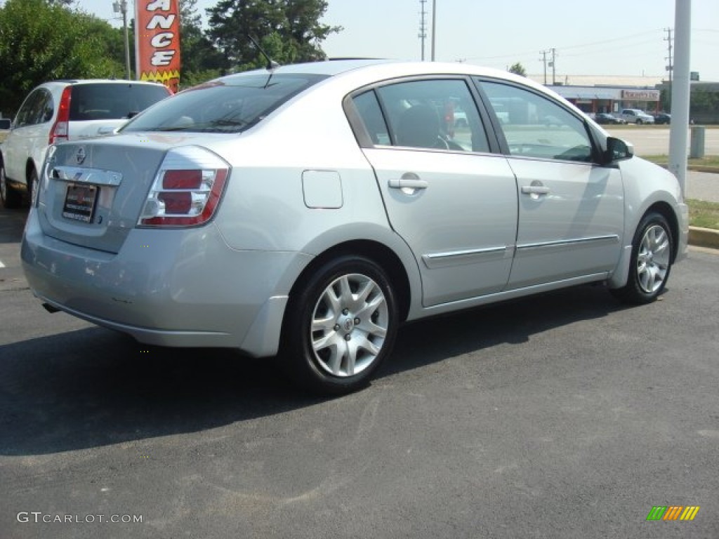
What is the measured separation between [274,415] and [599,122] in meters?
68.1

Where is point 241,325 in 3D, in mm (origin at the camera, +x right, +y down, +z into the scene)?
(-535, 252, 3785)

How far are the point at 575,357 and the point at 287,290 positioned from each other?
1.98m

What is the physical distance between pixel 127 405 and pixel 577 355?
260cm

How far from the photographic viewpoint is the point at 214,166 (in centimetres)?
368

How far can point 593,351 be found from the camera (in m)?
5.08

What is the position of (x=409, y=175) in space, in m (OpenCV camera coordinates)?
(0.26, -0.49, 4.37)

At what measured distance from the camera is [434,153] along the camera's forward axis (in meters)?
4.58

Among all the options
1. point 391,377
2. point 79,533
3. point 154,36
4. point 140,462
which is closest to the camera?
point 79,533

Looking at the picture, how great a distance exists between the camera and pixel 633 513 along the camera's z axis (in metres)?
3.07

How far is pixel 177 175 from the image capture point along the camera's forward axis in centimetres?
369

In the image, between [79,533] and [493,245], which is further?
[493,245]

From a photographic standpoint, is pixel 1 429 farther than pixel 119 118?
No

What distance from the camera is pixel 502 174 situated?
15.9 feet

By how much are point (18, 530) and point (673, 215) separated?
5025mm

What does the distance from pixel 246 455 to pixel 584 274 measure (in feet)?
9.60

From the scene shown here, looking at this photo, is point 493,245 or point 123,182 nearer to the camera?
point 123,182

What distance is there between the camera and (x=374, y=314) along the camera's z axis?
4320mm

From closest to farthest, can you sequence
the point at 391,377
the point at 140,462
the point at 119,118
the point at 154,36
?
the point at 140,462
the point at 391,377
the point at 119,118
the point at 154,36

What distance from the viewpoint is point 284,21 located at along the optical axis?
63.3 metres

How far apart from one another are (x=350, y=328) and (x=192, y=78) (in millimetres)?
42390

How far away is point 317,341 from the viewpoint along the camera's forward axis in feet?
13.3

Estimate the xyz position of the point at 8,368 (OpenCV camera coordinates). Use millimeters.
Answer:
(-1941, 550, 4637)
